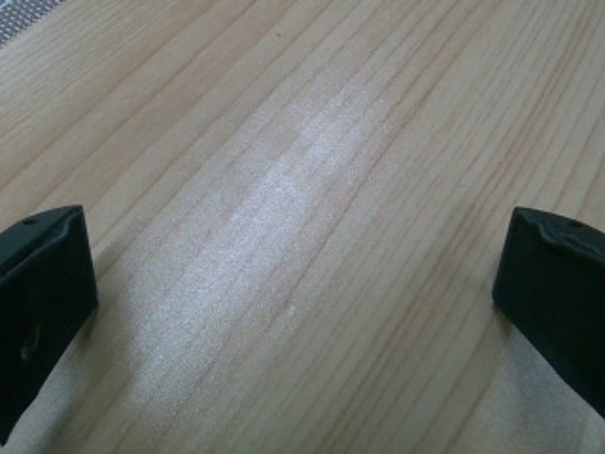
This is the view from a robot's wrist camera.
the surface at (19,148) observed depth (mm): 106
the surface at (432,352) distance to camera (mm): 96
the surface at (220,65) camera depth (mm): 122
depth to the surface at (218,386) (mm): 88
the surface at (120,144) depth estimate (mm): 109
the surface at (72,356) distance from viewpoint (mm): 88
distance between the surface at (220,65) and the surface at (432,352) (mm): 98
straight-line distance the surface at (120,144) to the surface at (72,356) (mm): 56
